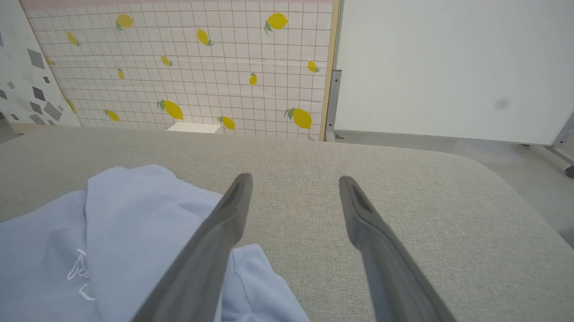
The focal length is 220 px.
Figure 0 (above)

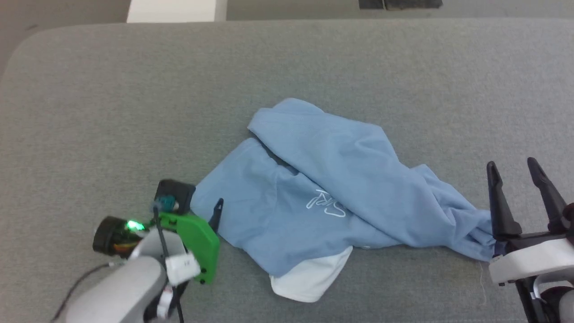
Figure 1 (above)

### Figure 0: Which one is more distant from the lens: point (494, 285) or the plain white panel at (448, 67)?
the plain white panel at (448, 67)

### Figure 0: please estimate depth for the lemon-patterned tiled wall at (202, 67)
88.5 cm

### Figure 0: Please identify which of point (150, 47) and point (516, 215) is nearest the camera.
point (516, 215)

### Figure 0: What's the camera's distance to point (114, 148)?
41.4 cm

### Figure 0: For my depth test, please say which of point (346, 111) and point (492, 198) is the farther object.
point (346, 111)

